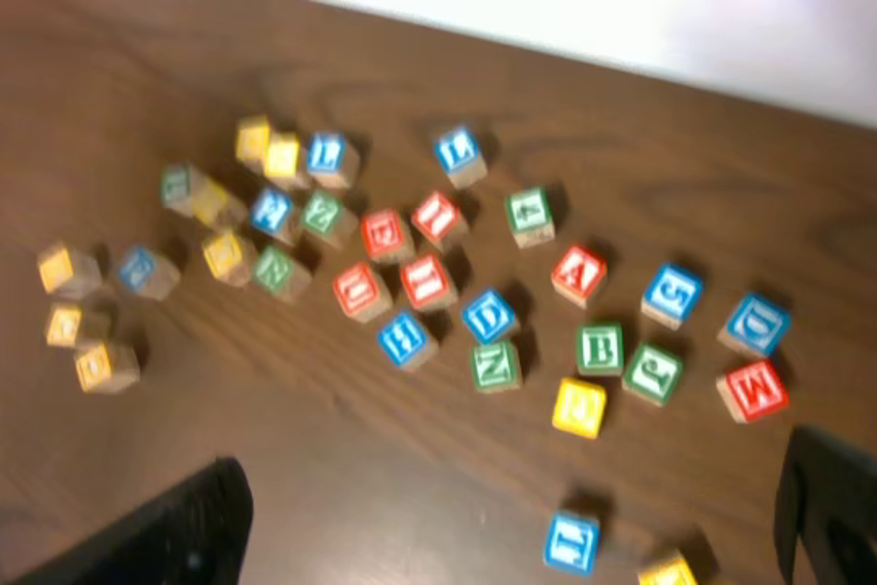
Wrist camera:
Looking at this photo, what's the depth of the plain yellow cube seen at (580, 397)? Reply in plain English.
Around 13.8 inches.
The plain yellow cube seen at (580, 397) — left of the gripper or not? Reply YES or NO.
NO.
